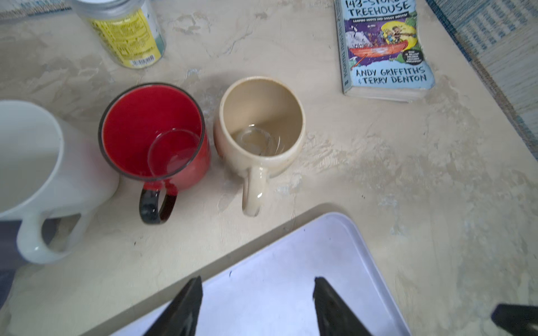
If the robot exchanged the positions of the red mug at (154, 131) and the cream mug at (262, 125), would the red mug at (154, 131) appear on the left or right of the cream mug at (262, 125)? right
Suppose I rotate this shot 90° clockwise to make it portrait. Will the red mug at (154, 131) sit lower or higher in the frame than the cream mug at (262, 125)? higher
